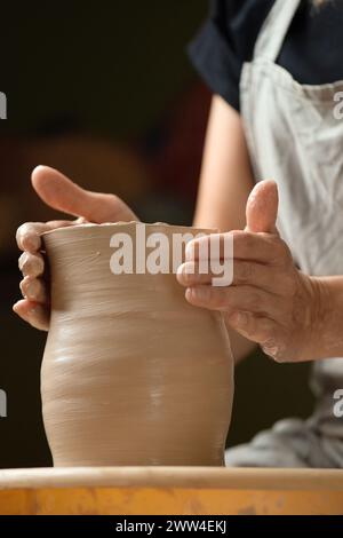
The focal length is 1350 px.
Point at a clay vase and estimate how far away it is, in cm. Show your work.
Pixel: (130, 360)
Opposite edges: (78, 227), (169, 463)
Apparent span = √((169 - 78)² + (463 - 227)²) = 253 px
True span ≈ 18.0 cm
Depth = focal length × true span / apparent span = 1350 × 18.0 / 253 = 96.0 cm
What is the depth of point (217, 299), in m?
0.929
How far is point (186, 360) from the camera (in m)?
0.959
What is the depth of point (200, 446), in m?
0.969
